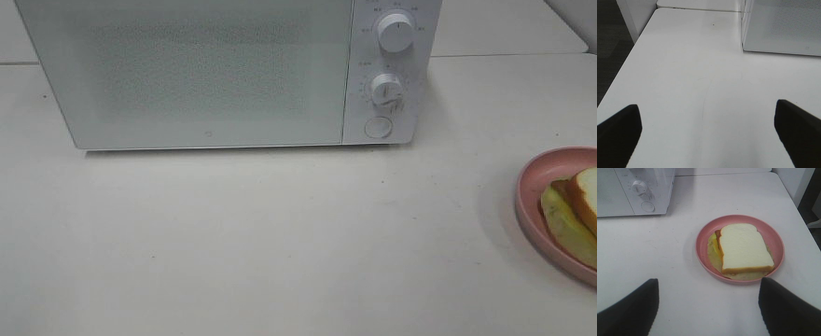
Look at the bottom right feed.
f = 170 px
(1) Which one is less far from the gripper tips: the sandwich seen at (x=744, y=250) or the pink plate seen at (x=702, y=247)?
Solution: the sandwich
